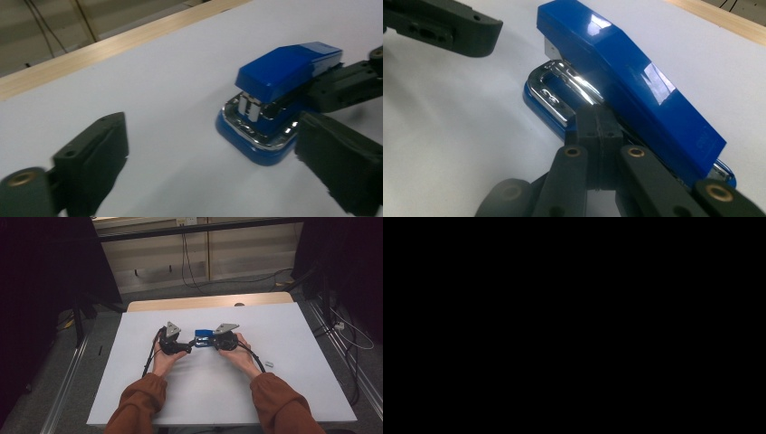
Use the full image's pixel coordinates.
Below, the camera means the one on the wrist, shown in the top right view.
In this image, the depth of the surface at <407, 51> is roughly 16.1 cm.
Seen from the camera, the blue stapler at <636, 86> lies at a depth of 8.5 cm.
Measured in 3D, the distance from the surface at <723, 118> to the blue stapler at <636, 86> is 9.6 cm.
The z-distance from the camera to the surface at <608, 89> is 9.2 cm.
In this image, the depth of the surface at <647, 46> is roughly 18.2 cm.
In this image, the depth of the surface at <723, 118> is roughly 13.8 cm.
